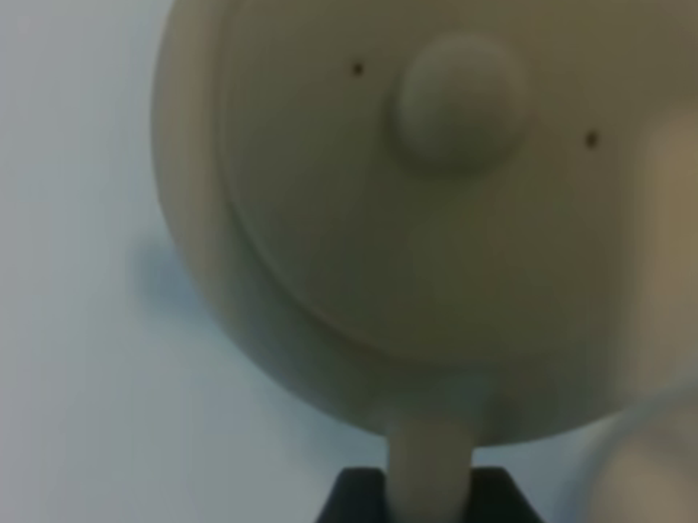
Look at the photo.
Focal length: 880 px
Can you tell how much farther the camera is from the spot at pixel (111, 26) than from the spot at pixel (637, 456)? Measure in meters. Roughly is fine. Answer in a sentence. The front-to-back separation from the spot at pixel (637, 456) back to the spot at pixel (111, 26) is 0.09 m.
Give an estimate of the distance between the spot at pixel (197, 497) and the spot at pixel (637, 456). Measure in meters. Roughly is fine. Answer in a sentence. The distance of the spot at pixel (197, 497) from the spot at pixel (637, 456) is about 0.16 m.
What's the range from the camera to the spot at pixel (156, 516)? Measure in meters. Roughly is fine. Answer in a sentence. Judging by eye, the spot at pixel (156, 516) is 0.33 m from the camera.
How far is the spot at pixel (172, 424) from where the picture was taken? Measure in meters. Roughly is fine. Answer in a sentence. From the lens, the spot at pixel (172, 424) is about 0.32 m away.
